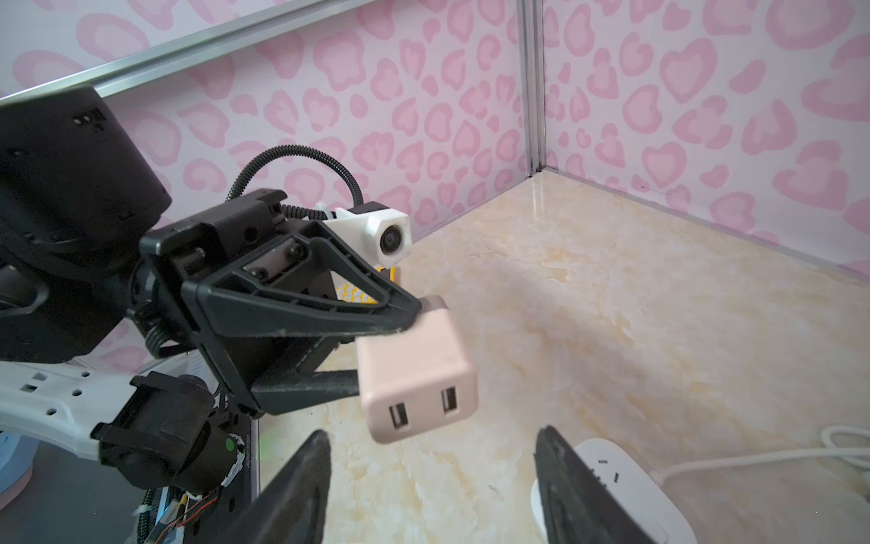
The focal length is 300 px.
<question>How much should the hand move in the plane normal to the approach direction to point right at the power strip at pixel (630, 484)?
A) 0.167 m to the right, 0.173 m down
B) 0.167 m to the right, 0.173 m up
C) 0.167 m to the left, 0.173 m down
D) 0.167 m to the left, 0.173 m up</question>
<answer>A) 0.167 m to the right, 0.173 m down</answer>
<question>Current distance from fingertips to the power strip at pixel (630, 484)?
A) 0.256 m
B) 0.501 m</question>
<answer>A) 0.256 m</answer>
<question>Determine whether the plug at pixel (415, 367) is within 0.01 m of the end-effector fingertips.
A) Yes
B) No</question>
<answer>B) No</answer>
